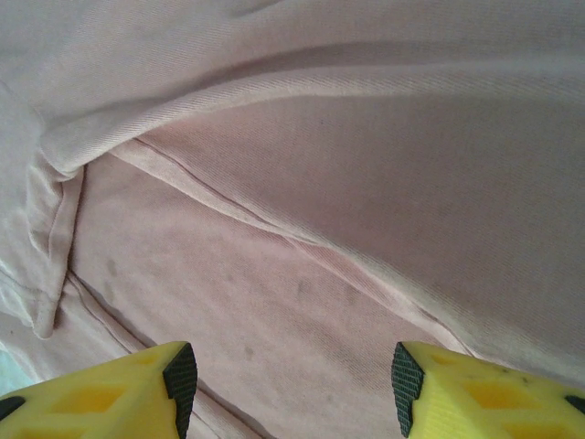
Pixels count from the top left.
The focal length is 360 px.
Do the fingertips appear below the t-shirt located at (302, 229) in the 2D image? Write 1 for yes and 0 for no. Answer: 1
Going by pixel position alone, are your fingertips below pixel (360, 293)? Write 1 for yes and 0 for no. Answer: 1
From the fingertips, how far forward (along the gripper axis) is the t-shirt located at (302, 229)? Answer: Roughly 5.1 cm
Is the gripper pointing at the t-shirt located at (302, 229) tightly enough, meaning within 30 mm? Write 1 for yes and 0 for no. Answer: 1
